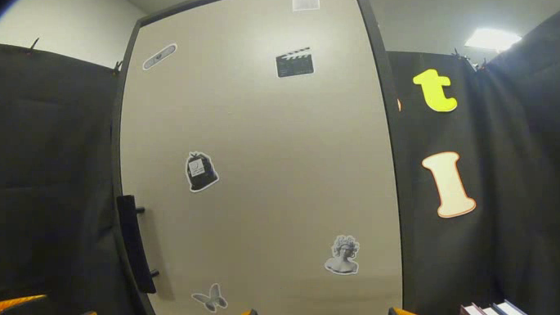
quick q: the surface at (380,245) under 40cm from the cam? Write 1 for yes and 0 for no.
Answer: 1
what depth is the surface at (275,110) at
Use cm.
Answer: 32.5cm.
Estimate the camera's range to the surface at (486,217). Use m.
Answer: 0.761m.
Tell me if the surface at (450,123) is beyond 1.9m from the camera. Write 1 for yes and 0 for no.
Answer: 0
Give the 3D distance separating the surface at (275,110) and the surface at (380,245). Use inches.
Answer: 8.9in.
